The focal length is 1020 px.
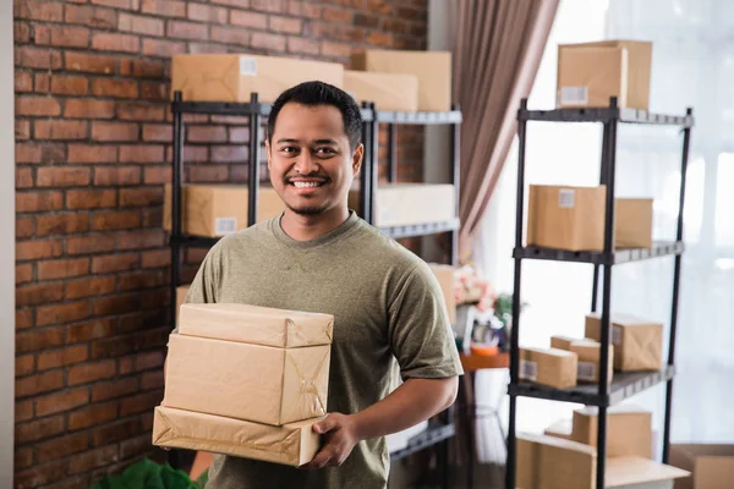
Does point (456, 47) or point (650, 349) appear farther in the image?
point (456, 47)

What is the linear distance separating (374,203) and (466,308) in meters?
0.82

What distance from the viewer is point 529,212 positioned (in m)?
3.61

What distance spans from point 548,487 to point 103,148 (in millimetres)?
1950

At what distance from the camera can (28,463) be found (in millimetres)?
3086

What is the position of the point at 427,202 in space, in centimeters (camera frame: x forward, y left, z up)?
(401, -24, 17)

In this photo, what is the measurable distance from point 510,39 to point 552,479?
2.13 m

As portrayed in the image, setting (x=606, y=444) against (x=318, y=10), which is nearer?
(x=606, y=444)

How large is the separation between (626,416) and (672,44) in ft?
5.54

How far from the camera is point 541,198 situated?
356 centimetres

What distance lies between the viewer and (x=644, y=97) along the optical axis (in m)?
3.70

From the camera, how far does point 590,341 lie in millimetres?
3705

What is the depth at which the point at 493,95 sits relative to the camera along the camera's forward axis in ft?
15.8

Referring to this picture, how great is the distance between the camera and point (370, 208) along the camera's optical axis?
144 inches

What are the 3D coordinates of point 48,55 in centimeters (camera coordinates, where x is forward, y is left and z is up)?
(306, 96, 57)

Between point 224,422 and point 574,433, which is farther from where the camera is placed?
point 574,433

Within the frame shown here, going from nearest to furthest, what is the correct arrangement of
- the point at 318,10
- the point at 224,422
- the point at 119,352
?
the point at 224,422
the point at 119,352
the point at 318,10

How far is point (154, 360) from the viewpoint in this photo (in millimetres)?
3576

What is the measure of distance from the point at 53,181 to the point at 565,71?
5.72 ft

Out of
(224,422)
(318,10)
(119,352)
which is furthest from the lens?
(318,10)

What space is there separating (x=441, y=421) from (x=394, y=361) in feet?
8.41

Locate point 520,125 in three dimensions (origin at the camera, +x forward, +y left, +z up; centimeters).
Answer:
(358, -54, 42)

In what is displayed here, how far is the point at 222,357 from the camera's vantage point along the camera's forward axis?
1.75 m
